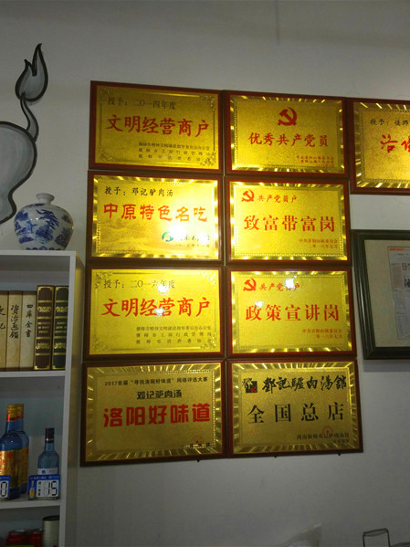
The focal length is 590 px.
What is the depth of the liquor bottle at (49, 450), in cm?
177.8
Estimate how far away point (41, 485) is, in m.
1.70
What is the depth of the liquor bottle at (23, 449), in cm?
187.2
